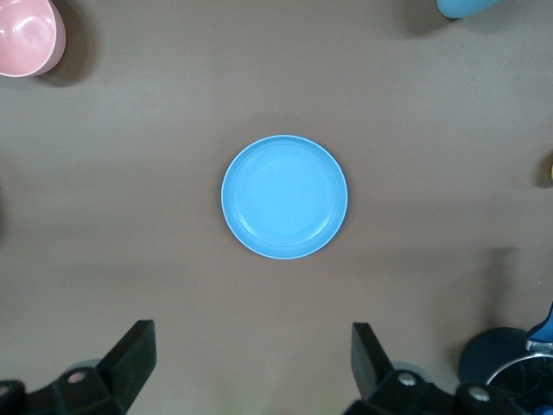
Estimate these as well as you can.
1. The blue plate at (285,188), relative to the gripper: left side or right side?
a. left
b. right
b. right
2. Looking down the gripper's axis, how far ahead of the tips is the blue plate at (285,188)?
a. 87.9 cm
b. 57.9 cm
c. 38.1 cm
c. 38.1 cm
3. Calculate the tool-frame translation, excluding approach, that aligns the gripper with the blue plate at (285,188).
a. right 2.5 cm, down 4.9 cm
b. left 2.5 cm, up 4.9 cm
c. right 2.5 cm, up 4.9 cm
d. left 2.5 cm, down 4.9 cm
c. right 2.5 cm, up 4.9 cm
